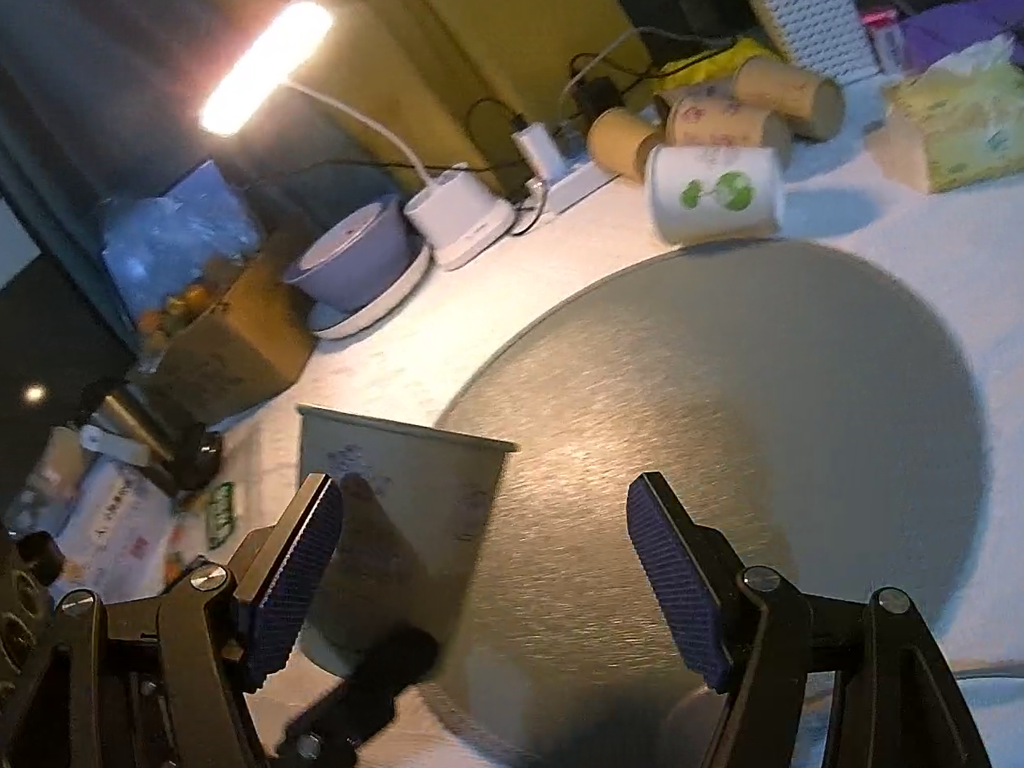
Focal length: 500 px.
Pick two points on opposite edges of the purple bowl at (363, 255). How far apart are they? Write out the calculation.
True span ≈ 13.4 cm
Edge pixels: (312, 297), (403, 221)
Span in the image = √((403 - 312)² + (297 - 221)²) = 119 px
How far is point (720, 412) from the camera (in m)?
0.21
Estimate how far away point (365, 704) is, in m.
0.10
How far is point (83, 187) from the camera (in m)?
0.56
